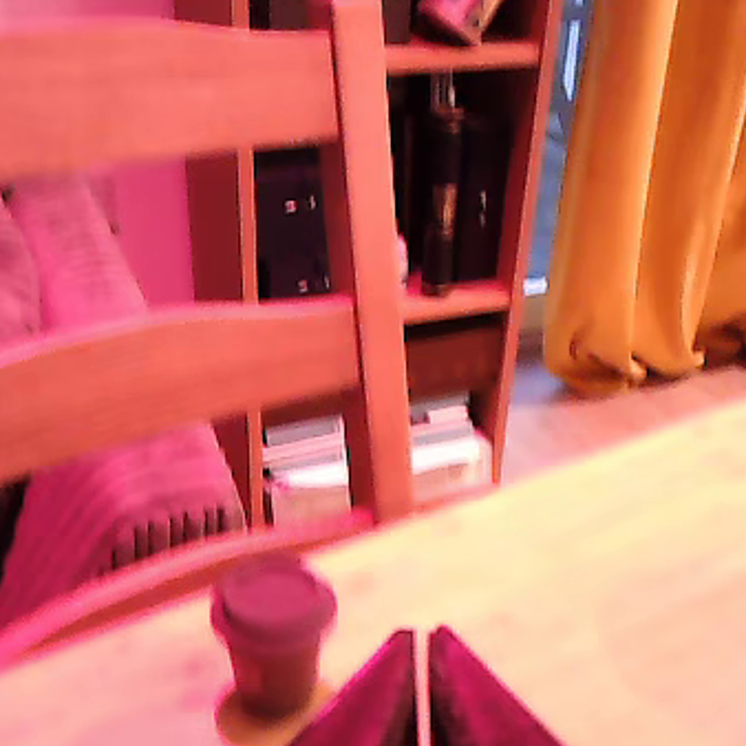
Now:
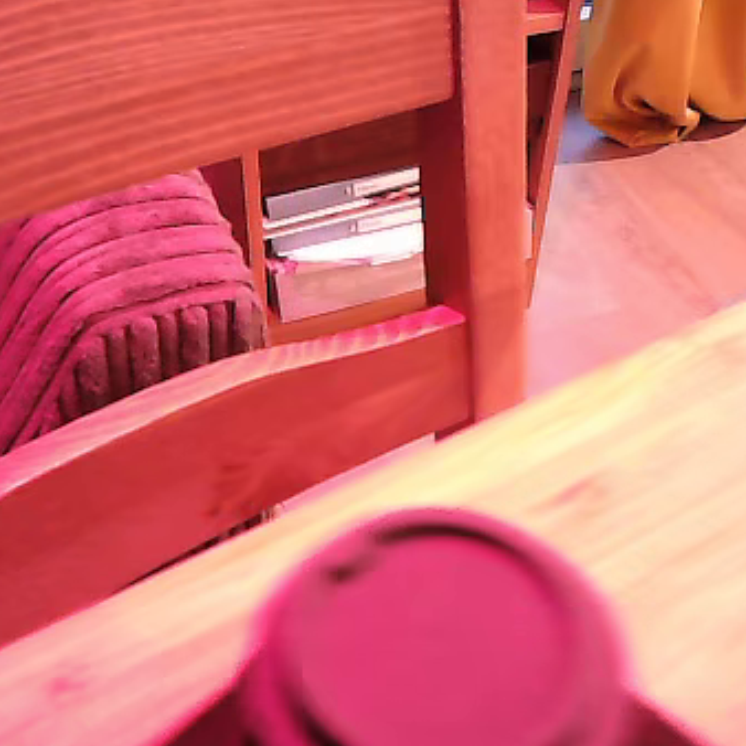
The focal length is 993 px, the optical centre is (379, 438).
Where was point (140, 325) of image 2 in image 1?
[159, 521]
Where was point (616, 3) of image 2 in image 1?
[566, 280]
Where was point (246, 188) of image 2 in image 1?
[250, 428]
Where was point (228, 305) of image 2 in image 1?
[219, 507]
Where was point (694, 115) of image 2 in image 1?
[640, 371]
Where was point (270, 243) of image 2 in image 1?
[268, 467]
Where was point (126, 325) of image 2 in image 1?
[150, 521]
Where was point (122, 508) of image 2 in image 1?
hidden
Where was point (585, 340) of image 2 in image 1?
hidden
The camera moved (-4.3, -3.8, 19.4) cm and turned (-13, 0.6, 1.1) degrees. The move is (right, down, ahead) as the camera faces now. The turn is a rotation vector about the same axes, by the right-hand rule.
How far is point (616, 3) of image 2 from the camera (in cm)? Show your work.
In image 1: (566, 280)
Lens distortion: small
Without the rotation = (566, 280) rotated by (13, -0.6, -1.1) degrees = (562, 33)
Disparity in x = 562 - 616 = -54 px
Pixels from centre = 562 - 379 = 183 px
Depth = (focal length * move right - pixels from centre * move ahead) / disparity = (993 * (-4.3) - 183 * 19.4) / (-54) = (-4269.9 - 3550.2) / (-54) = -7820.1 / (-54) = 144.8 cm
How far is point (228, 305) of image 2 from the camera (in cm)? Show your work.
In image 1: (219, 507)
Lens distortion: small
Without the rotation = (219, 507) rotated by (13, -0.6, -1.1) degrees = (206, 283)
Disparity in x = 206 - 228 = -22 px
Pixels from centre = 206 - 379 = -173 px
Depth = (focal length * move right - pixels from centre * move ahead) / disparity = (993 * (-4.3) - (-173) * 19.4) / (-22) = (-4269.9 - (-3356.2)) / (-22) = -913.7 / (-22) = 41.5 cm
